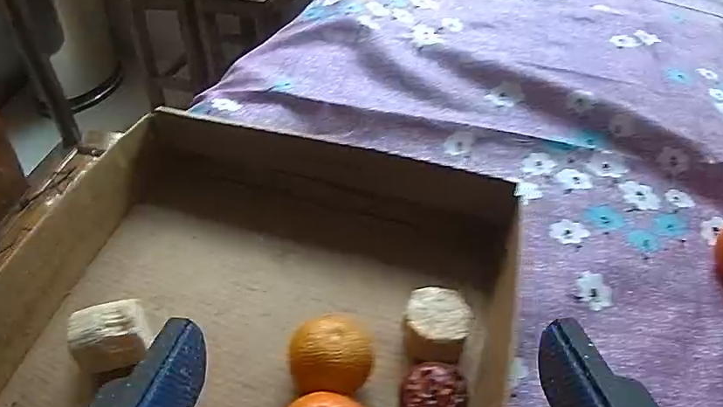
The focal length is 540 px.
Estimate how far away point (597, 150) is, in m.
0.33
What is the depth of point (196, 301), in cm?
23.3
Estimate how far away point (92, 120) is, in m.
1.73
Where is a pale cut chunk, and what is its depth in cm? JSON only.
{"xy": [435, 315], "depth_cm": 21.6}
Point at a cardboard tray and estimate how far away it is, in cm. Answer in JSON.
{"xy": [236, 228], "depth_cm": 26.8}
